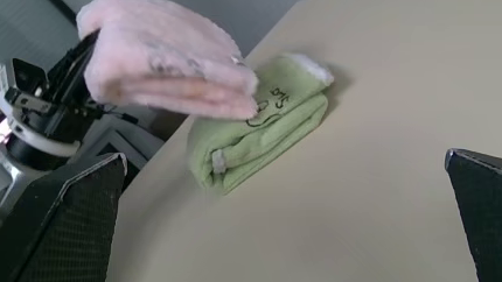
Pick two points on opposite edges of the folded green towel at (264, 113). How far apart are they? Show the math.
Actual span ≈ 17.0 cm
Opposite edges: (191, 173), (323, 67)
Span in the image = sqrt((323 - 191)^2 + (173 - 67)^2) = 169 px
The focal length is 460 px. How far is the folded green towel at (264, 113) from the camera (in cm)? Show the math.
Depth = focal length * actual span / span in the image = 460 * 17.0 / 169 = 46.3 cm
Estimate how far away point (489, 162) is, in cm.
8.5
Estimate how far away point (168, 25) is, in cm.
41.0
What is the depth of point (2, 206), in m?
0.42
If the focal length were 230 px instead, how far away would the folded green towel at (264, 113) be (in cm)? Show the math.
Depth = focal length * actual span / span in the image = 230 * 17.0 / 169 = 23.1 cm
